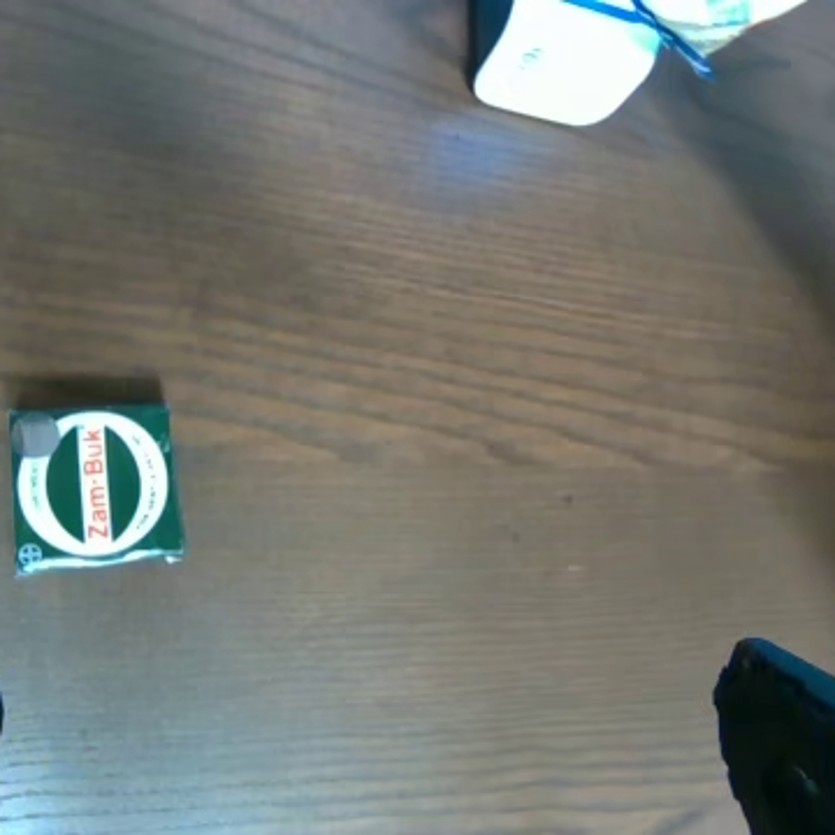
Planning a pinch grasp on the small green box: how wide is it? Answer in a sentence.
The real-world width of the small green box is close to 0.060 m.

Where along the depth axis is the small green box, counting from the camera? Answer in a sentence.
By my estimate, the small green box is 0.294 m from the camera.

